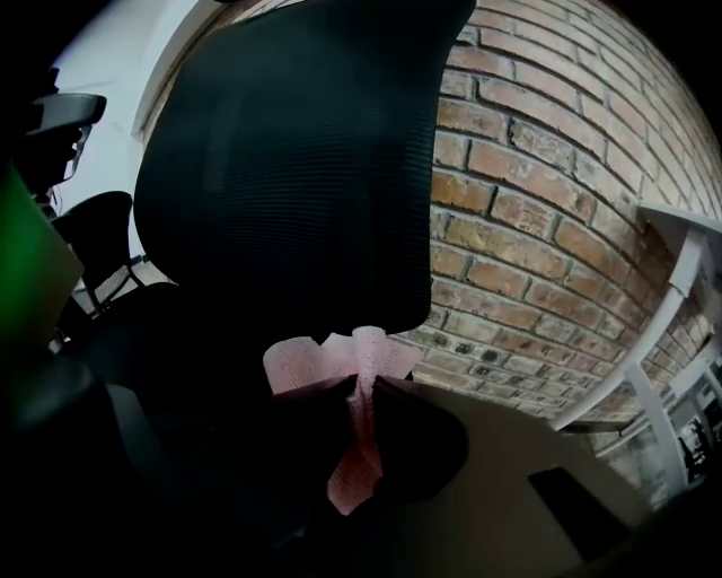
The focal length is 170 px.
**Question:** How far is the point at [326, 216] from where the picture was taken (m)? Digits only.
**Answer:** 0.127

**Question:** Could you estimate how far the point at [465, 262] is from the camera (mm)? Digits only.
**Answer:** 269

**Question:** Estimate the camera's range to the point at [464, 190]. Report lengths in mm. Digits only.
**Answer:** 221

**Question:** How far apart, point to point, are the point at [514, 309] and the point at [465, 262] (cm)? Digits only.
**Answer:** 14.6

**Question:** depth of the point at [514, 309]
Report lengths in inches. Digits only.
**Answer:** 10.5

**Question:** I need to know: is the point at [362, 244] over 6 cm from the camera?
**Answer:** Yes

